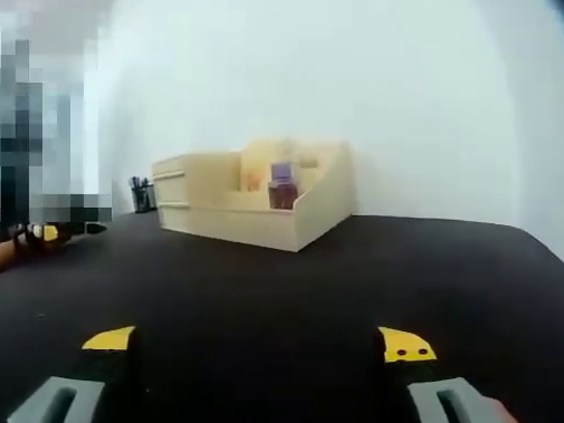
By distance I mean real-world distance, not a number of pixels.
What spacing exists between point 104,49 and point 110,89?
18.77 inches

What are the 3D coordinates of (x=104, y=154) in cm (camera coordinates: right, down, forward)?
(-106.5, -36.7, 111.5)

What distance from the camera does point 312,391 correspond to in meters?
0.07

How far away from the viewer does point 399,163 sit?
40.0 centimetres

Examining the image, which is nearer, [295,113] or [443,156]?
[443,156]

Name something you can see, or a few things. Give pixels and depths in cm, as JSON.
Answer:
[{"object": "cabinet", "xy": [254, 194], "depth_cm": 39.1}]

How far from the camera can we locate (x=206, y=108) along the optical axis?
0.61 meters

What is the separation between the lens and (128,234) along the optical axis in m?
0.45

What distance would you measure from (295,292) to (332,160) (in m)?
0.24

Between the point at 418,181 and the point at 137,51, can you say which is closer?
the point at 418,181

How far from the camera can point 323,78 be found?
430 mm

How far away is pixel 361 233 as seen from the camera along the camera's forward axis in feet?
1.14

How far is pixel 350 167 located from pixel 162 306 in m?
0.39

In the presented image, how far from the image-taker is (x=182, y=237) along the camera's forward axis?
1.305ft

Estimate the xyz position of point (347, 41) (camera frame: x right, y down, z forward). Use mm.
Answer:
(143, -348, 381)

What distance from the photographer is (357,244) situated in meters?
0.30

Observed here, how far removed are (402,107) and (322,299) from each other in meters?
0.38
